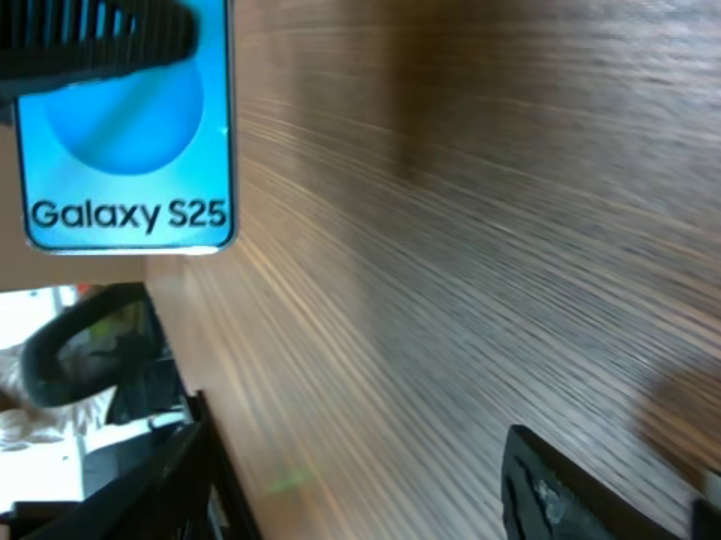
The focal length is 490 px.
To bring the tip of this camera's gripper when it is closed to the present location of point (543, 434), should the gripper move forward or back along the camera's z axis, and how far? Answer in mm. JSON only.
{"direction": "forward", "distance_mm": 20}

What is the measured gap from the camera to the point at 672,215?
0.085 metres

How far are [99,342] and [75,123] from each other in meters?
1.086

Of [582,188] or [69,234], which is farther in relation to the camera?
[69,234]

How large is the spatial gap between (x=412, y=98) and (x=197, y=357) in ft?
1.349

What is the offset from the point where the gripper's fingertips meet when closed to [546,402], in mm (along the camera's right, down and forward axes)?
(44, -4, 19)

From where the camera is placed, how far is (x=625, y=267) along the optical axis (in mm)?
93

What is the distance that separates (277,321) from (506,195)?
17.7cm

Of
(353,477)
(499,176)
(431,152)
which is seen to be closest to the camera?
(499,176)

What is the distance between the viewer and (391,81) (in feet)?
0.500

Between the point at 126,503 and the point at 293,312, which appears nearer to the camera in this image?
the point at 126,503

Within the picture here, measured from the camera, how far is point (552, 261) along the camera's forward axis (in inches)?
4.25

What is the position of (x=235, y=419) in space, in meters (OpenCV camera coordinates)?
(-0.098, 0.117, 0.382)

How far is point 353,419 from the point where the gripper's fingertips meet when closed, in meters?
0.110

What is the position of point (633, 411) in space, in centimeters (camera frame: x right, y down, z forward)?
(5.3, 2.8, 9.5)

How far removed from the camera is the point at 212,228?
15.1 cm

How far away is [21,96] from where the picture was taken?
14.7 cm

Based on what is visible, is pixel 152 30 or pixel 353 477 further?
pixel 353 477

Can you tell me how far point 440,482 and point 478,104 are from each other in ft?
0.369

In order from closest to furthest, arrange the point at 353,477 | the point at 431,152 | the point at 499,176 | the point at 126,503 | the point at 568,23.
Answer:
the point at 126,503 < the point at 568,23 < the point at 499,176 < the point at 431,152 < the point at 353,477

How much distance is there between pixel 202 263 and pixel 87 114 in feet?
0.927

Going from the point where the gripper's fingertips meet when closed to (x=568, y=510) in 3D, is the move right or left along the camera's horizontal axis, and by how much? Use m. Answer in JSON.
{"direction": "right", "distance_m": 0.029}

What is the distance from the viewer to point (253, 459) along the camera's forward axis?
0.346 metres

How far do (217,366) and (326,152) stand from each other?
0.277m

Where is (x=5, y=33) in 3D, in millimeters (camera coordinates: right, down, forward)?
(-99, -66, 134)

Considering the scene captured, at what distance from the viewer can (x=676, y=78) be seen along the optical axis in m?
0.082

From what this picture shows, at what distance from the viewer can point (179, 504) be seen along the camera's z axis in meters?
0.078
